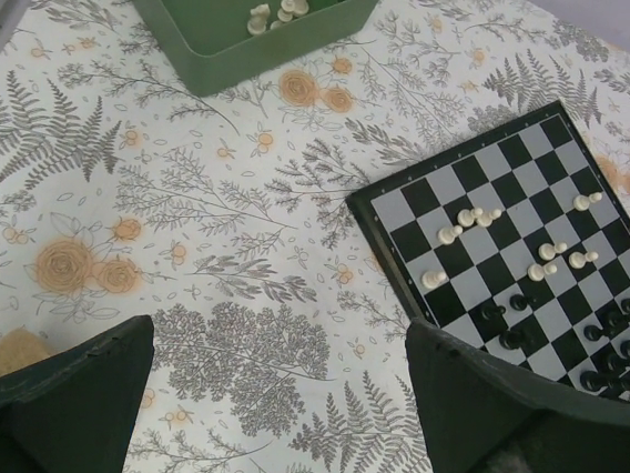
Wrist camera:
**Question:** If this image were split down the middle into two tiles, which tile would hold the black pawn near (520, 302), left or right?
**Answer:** right

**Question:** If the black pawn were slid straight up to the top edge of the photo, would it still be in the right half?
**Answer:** yes

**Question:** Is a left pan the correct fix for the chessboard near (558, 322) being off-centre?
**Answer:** no

